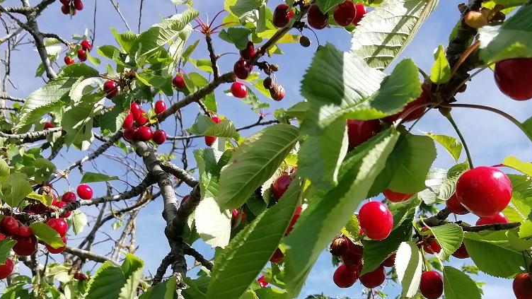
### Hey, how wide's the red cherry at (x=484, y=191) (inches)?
Maybe 0.9 inches.

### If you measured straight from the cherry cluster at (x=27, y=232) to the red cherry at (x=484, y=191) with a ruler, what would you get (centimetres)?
I'd say 29.8 centimetres.

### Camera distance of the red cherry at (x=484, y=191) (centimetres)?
It's about 21.4 centimetres away.

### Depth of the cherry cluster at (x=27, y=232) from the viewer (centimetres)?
Estimated at 37.9 centimetres.

